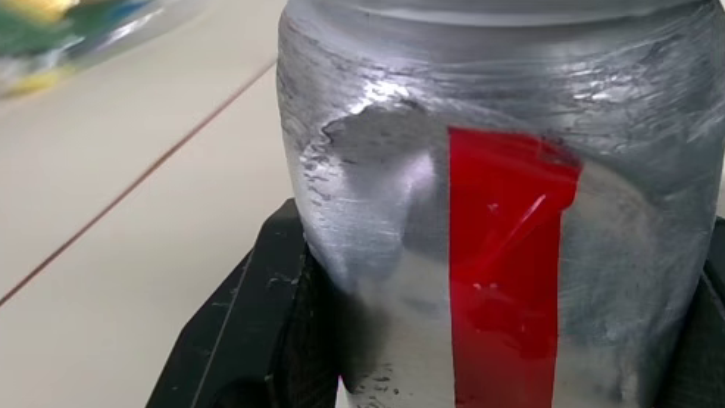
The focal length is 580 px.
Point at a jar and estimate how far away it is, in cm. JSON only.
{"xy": [502, 233], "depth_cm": 5.6}
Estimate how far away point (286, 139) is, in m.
0.066
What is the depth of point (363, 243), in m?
0.062
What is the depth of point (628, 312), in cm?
6.1
